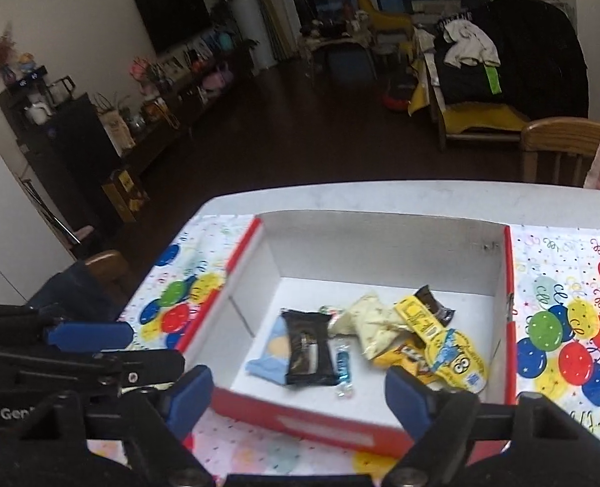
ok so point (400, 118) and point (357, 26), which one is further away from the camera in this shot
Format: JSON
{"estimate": "point (357, 26)"}

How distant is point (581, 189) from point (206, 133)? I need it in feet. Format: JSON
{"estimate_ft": 10.0}

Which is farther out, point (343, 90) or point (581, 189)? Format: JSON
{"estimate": "point (343, 90)"}

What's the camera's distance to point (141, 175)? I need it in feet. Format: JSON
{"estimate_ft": 9.0}

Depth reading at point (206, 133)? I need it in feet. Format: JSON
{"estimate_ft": 10.2}

